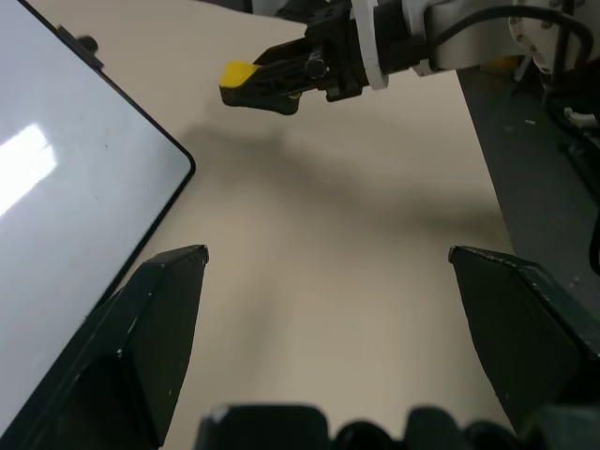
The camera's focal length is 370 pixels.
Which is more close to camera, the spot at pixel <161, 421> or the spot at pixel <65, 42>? The spot at pixel <161, 421>.
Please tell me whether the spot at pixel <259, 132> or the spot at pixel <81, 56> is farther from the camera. The spot at pixel <259, 132>.
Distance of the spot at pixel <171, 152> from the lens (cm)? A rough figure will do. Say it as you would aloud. Twenty-eight centimetres.
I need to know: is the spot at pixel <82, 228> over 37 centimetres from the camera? No.
